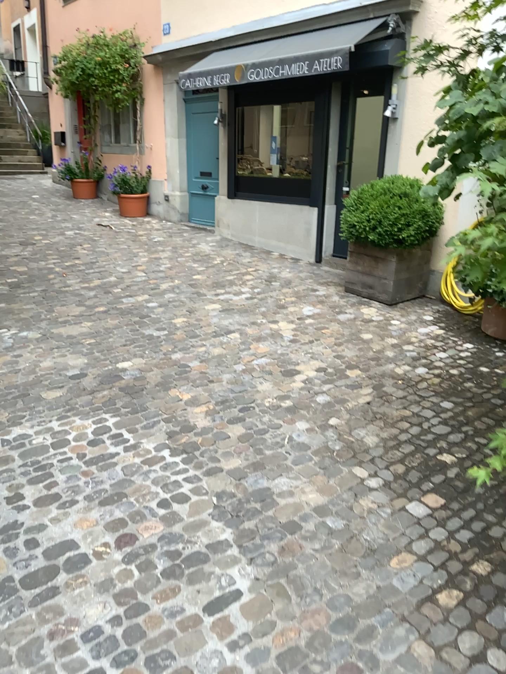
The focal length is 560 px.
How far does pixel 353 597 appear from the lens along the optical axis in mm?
2020

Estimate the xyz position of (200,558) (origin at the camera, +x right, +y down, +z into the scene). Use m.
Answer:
(-0.20, 0.88, 2.16)

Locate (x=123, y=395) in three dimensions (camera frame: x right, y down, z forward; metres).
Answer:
(-0.78, 0.40, 3.42)

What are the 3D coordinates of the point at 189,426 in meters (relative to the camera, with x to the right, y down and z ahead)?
(-0.34, 0.54, 3.11)

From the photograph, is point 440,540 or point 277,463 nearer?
point 440,540

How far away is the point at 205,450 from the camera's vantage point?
9.49ft

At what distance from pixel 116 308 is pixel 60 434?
2.09 metres

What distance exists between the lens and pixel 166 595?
6.51 ft

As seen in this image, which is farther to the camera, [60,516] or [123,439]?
[123,439]

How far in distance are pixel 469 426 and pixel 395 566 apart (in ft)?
4.21

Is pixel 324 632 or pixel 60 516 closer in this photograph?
pixel 324 632

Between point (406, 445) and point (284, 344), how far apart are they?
1497 mm

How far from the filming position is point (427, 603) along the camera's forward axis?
6.57 ft

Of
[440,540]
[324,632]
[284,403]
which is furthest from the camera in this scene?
[284,403]

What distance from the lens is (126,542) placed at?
223 centimetres

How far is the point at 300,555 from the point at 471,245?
60.4 inches

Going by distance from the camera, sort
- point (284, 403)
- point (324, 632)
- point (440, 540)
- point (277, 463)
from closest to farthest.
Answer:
point (324, 632) < point (440, 540) < point (277, 463) < point (284, 403)

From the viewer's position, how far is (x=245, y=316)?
486 centimetres

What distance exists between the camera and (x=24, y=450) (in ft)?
9.27

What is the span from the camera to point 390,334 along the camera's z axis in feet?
15.1

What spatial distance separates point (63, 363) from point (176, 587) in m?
2.18

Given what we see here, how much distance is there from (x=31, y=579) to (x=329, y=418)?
1789 mm

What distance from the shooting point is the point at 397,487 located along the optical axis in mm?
2641
